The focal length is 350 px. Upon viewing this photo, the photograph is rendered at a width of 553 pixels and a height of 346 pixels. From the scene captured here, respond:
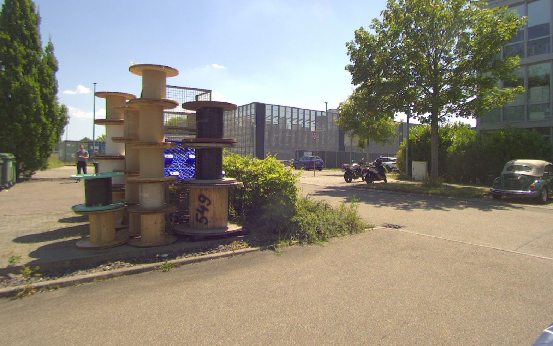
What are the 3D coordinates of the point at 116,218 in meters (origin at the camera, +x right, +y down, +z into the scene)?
(-3.24, 0.89, 7.14)

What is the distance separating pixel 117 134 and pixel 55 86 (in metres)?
13.4

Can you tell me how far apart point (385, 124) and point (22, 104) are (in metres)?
22.4

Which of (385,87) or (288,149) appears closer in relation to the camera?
(385,87)

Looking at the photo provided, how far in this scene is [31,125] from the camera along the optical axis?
16108 mm

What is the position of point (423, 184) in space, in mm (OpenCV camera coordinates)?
(6691, 504, 16033)

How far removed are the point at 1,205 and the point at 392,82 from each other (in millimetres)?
14208

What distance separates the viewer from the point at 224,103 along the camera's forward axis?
19.8 feet

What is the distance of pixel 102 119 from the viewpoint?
6812 mm

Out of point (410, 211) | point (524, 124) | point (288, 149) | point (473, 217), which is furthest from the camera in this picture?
point (288, 149)

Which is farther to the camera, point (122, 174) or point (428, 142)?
point (428, 142)

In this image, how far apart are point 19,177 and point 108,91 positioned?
14009mm

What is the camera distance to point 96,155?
6.87 m

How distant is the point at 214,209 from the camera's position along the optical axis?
6.17 metres

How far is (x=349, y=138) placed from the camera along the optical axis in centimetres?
2718

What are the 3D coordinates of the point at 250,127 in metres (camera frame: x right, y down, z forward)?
(-3.83, -6.48, 51.46)

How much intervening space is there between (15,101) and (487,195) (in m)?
20.6

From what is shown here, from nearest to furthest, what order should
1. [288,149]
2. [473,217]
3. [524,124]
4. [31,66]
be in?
[473,217], [31,66], [524,124], [288,149]

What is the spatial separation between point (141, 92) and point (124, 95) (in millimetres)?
1658

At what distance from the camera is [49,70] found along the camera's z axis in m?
17.2

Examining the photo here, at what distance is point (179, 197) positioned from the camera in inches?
279

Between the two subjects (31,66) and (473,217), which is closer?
(473,217)

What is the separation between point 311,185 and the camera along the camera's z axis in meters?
16.8
